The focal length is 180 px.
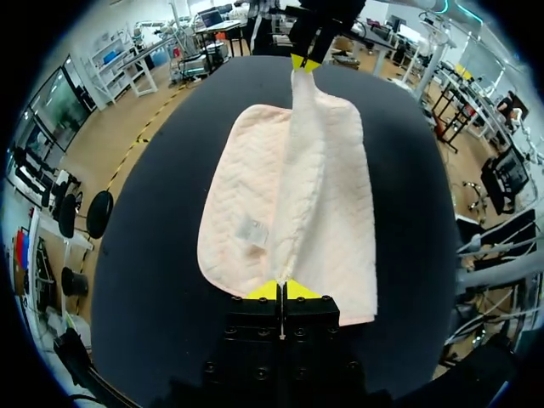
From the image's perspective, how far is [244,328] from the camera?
0.074m

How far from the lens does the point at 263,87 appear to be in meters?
0.364

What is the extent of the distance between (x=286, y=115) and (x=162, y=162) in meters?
0.253

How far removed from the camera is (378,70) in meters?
1.063

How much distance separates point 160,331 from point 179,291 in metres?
0.080

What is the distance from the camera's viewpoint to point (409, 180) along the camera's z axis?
0.268 m

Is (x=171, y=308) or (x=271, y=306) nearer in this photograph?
(x=271, y=306)

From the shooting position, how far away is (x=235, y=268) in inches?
8.51

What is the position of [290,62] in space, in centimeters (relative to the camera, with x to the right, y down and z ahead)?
(3.7, -47.6, 43.5)

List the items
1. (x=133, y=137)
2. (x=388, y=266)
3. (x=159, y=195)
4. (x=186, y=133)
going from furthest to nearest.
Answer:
(x=133, y=137) > (x=186, y=133) > (x=159, y=195) > (x=388, y=266)

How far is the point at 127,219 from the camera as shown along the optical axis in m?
0.235

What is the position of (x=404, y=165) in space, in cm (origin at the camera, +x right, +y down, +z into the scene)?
(24.4, -8.7, 28.1)

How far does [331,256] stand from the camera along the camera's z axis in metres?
0.203

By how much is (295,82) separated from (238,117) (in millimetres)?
143

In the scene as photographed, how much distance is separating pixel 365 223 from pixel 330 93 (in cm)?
32.8

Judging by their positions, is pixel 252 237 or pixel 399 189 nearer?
pixel 252 237

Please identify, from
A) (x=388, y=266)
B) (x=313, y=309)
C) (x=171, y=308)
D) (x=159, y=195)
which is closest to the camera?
(x=313, y=309)

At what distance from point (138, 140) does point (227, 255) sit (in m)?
1.866

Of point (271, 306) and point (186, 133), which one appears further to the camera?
point (186, 133)

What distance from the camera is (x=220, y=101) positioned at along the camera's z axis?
34.5cm

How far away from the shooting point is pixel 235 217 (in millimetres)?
240

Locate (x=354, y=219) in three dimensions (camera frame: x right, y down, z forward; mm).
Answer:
(100, 13, 226)

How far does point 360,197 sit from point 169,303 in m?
0.310
